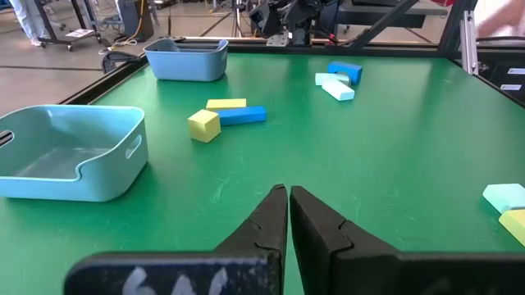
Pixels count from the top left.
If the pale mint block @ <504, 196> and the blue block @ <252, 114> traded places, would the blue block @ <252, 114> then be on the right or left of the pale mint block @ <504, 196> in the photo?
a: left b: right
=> b
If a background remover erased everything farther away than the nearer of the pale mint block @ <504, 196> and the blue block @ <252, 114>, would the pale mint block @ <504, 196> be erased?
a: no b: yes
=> a
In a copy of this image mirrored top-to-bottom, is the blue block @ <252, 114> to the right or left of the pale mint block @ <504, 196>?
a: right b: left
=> b
